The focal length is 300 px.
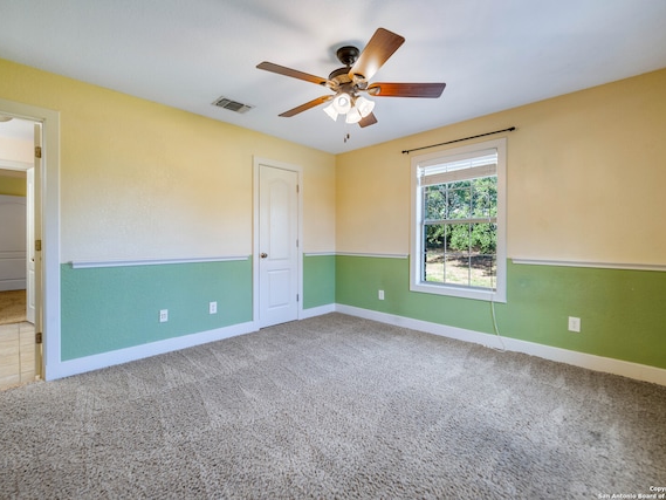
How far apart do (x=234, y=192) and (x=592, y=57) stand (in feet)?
11.0

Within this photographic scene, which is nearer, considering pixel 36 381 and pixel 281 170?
pixel 36 381

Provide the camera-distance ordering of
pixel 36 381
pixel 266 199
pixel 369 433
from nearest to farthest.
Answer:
1. pixel 369 433
2. pixel 36 381
3. pixel 266 199

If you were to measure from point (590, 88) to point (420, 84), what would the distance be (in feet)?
6.22

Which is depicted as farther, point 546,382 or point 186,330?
point 186,330

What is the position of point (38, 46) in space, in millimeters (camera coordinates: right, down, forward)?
(-2020, -1394, 1988)

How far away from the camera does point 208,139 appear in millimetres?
3225

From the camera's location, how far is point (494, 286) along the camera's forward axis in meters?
3.23

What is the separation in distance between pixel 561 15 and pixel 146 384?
372cm

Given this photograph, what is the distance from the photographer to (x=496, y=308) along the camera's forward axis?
10.4 feet

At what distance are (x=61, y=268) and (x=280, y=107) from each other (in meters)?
2.38

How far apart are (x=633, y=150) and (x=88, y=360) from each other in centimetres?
484

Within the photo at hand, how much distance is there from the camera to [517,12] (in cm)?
176

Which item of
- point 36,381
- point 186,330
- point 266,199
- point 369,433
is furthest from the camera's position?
point 266,199

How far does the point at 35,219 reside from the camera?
2.38m

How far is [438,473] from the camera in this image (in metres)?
1.48

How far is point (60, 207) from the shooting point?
236 centimetres

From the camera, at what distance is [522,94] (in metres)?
2.73

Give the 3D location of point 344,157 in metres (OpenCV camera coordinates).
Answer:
(0.17, -1.42, 4.59)

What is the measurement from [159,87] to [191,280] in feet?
6.01

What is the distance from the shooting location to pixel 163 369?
257 cm

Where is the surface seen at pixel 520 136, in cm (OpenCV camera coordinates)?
(184, -112, 300)

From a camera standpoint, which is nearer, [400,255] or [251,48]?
[251,48]
